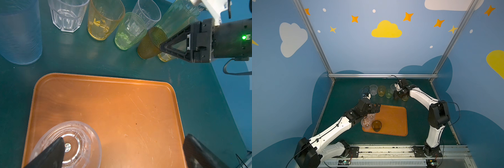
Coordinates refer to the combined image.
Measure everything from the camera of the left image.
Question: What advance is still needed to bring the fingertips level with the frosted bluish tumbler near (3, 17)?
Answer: 3.0 inches

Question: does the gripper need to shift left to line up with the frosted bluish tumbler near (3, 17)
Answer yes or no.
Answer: yes

